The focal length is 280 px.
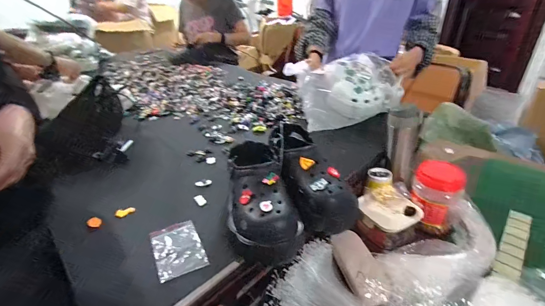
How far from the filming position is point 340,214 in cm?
48.1

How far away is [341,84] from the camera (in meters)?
0.814

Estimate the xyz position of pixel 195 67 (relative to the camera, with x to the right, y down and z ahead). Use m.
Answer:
(-0.403, -0.451, 1.492)

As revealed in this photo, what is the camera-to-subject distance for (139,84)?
1259mm

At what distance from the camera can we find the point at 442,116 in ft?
3.914

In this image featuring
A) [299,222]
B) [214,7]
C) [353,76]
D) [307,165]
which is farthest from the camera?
[214,7]

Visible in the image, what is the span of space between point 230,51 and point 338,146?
136.6 centimetres

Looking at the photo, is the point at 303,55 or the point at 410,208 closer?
the point at 410,208

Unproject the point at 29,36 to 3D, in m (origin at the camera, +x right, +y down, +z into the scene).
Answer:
(-1.295, -0.621, 1.512)

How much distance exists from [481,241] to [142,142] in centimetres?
82.1

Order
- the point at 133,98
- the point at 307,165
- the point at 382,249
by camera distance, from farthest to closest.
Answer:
the point at 133,98, the point at 382,249, the point at 307,165

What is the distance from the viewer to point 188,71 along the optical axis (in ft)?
4.738

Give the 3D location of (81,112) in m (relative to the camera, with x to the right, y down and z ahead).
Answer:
(-0.536, -0.113, 0.797)

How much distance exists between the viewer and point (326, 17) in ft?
3.374

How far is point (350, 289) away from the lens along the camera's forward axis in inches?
19.39

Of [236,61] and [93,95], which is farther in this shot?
[236,61]

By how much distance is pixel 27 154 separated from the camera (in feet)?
1.408

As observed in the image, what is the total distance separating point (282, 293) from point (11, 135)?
477 millimetres

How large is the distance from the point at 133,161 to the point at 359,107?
61.7cm

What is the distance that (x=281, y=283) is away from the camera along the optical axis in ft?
1.606

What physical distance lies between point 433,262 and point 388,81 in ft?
1.771

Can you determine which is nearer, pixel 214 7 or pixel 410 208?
pixel 410 208

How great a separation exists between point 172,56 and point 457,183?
153.2 centimetres
